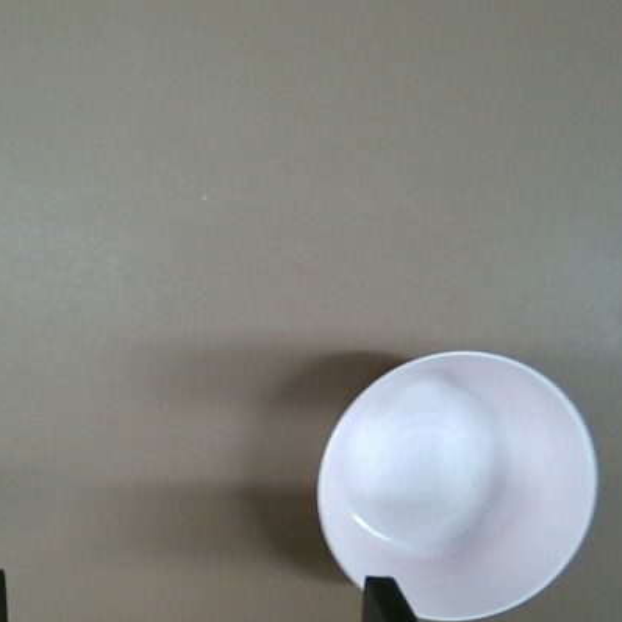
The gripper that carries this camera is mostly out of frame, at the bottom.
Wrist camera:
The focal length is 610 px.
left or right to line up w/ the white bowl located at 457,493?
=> right
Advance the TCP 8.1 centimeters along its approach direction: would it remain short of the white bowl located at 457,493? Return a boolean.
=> true
